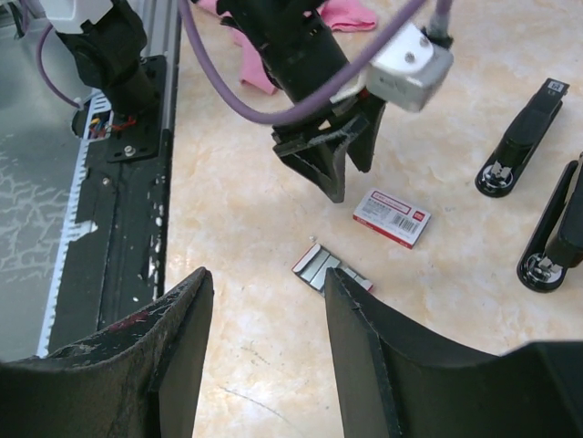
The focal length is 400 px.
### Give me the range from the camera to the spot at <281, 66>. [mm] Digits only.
301

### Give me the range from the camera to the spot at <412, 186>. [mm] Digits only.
434

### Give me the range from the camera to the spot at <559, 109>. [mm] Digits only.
453

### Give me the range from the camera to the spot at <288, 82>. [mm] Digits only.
308

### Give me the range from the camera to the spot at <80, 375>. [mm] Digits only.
46

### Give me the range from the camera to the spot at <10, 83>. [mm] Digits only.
634

